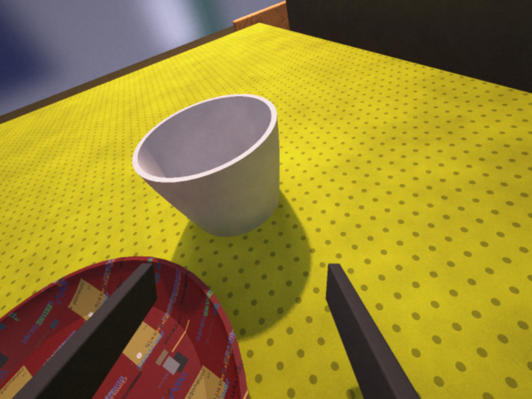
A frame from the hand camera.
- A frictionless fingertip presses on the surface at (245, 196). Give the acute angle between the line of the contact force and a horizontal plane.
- 10°
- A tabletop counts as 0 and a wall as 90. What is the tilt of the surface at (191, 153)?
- 80°
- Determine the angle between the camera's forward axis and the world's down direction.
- 45°
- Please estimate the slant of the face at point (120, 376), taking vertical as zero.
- 90°
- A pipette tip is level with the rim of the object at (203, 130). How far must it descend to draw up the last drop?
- 0.069 metres
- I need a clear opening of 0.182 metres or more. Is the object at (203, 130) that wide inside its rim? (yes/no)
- no
